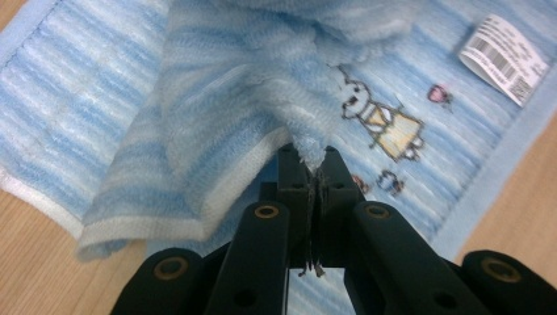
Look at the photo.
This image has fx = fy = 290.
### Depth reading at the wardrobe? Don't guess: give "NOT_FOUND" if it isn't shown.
NOT_FOUND

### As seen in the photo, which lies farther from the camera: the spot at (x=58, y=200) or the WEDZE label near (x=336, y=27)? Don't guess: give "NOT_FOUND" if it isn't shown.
NOT_FOUND

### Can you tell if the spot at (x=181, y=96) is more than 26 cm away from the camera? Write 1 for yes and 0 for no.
0

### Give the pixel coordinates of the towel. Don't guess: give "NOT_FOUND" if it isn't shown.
(x=217, y=99)

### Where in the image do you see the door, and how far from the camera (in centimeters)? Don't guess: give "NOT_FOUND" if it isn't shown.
NOT_FOUND

